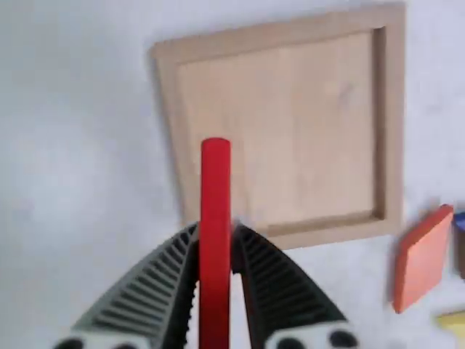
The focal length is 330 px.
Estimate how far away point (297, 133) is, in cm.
17.8
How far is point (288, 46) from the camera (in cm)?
16.2
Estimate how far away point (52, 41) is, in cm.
16.1
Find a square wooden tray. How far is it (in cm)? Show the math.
Position in the image: (392, 109)
Endpoints: (277, 23), (306, 245)
Span in the image = √((306 - 277)² + (245 - 23)²) = 224 px
Physical span ≈ 12.7 cm
Distance from the camera = focal length × physical span / span in the image = 330 × 12.7 / 224 = 18.7 cm
